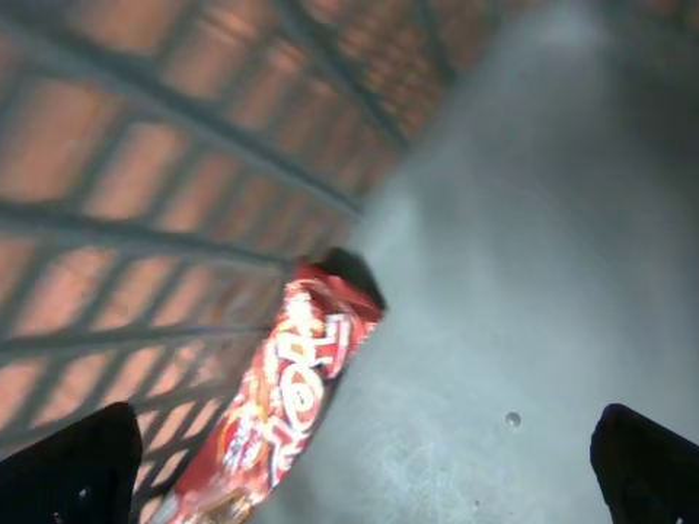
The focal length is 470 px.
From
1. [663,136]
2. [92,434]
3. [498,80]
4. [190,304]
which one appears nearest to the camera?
[92,434]

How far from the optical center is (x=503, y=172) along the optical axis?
0.709 ft

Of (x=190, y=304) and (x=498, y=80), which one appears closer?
(x=190, y=304)

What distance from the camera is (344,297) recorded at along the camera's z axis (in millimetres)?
219

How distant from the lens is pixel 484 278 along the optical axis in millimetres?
217

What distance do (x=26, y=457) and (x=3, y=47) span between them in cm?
6.5

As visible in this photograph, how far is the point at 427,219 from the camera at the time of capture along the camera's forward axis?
0.742 ft

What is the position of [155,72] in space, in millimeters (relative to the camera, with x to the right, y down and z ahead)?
(-41, -41, 102)

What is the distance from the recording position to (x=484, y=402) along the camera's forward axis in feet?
0.71

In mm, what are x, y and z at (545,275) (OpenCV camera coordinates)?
(88, 6, 209)

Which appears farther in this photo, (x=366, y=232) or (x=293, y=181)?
(x=366, y=232)

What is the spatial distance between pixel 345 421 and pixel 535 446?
90 millimetres

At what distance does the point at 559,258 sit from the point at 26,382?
20.0cm

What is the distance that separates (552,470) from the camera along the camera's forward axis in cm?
20.5

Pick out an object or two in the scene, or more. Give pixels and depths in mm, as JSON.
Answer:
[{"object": "red snack packet", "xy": [286, 390], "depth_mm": 219}]

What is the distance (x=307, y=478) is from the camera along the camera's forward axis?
0.24 m

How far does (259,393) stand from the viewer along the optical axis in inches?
9.02

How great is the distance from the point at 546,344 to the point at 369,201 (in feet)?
0.34
